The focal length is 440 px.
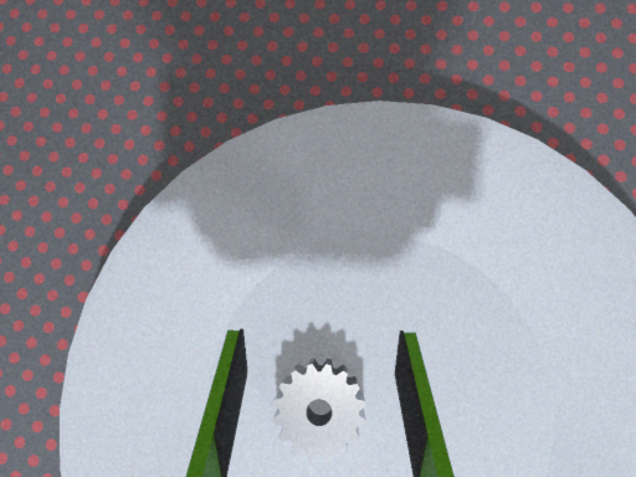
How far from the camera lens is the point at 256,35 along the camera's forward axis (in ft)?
0.629

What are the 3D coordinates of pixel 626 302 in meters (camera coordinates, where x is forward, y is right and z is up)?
(0.157, 0.111, -0.023)

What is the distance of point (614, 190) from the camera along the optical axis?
0.176 meters

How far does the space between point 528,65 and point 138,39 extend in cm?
16.9

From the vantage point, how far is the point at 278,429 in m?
0.169

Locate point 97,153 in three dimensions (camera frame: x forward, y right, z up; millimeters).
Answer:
(189, -95, 37)

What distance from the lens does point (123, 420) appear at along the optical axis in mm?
163

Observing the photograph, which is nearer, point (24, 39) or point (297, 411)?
point (297, 411)

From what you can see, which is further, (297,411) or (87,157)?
(87,157)

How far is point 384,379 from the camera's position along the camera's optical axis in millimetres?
169

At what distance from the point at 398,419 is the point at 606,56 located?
17.1 cm

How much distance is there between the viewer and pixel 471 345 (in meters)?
0.169

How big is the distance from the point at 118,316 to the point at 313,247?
0.257 ft

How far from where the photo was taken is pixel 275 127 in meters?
0.167

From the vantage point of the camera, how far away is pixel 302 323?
17.3 centimetres

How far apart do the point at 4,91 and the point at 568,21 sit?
0.810 feet

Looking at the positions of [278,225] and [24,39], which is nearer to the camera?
[278,225]
